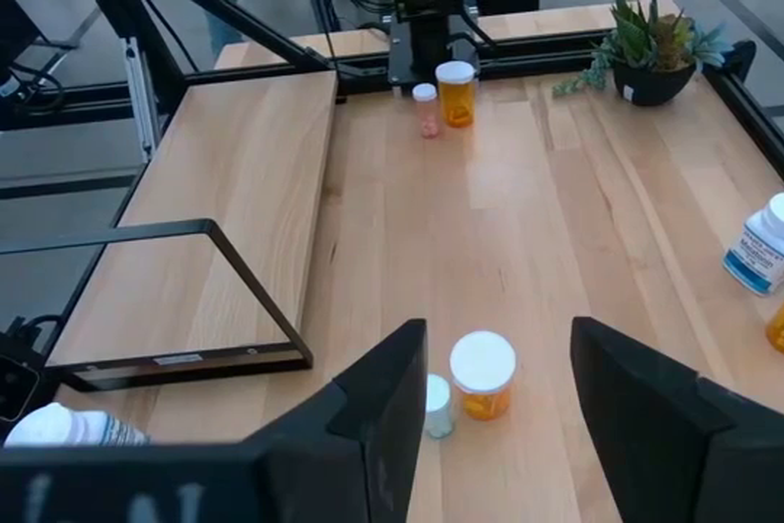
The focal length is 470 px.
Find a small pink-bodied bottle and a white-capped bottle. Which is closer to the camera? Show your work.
Small pink-bodied bottle: pixel (426, 92), depth ≈ 54.3 cm
White-capped bottle: pixel (777, 241), depth ≈ 37.5 cm
Depths: 37.5 < 54.3
Answer: white-capped bottle
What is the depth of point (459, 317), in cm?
42.4
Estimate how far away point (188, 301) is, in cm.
40.0
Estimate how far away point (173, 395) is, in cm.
39.4
